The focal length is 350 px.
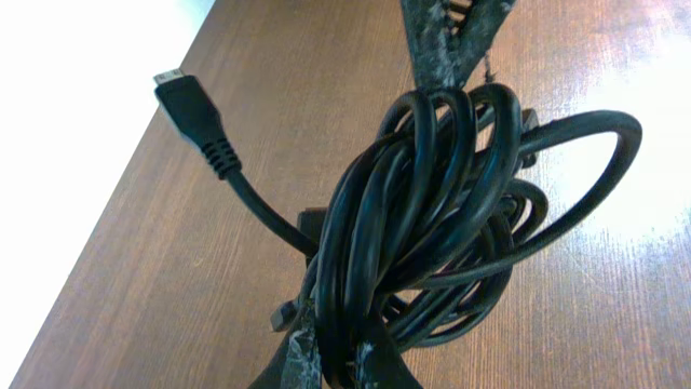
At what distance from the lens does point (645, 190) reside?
275mm

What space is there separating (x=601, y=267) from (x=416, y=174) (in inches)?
9.95

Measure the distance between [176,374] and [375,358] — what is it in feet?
1.128

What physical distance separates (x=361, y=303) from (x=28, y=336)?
51.5cm

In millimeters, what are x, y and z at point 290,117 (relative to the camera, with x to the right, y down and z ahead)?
(-71, -100, 450)

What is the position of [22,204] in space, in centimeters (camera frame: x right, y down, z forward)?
(-37.3, 1.1, 39.9)

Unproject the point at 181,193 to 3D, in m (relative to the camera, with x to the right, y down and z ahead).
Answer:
(-0.210, -0.002, 0.447)

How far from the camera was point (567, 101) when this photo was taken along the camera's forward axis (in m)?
0.334

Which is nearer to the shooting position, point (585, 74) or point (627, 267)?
point (627, 267)

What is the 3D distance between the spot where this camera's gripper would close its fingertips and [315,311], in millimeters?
16

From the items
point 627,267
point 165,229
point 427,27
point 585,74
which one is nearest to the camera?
point 427,27

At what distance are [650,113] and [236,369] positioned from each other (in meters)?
0.429

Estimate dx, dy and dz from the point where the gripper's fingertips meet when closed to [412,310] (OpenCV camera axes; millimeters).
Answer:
(23, 4, 18)

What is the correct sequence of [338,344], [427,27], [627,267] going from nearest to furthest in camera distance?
1. [338,344]
2. [427,27]
3. [627,267]

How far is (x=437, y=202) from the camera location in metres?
0.088

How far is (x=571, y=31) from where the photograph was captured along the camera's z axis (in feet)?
1.217

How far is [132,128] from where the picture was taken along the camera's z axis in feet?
1.717

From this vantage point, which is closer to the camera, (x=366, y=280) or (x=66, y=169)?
(x=366, y=280)

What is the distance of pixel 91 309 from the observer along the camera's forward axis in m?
0.404

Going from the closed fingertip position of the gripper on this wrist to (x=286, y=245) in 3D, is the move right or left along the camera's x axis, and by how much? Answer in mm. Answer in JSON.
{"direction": "left", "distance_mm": 60}

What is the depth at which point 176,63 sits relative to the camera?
23.56 inches

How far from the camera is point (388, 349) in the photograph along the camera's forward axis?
6.7 centimetres

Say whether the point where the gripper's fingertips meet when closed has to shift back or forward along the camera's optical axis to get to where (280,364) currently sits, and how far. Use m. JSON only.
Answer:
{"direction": "back", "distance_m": 0.033}

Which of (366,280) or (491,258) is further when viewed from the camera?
(491,258)

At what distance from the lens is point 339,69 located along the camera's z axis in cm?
46.3

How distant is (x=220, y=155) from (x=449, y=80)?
7.7cm

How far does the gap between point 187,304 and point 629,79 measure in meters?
0.487
